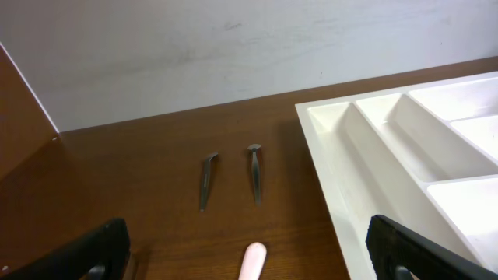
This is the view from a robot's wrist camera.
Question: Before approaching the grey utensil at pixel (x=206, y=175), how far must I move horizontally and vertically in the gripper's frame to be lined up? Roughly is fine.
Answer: 7 centimeters left, 15 centimeters down

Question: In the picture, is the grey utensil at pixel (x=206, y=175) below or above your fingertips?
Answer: above

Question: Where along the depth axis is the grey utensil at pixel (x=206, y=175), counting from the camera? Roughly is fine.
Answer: about 39 centimeters

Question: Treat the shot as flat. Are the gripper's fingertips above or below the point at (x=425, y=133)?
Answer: below

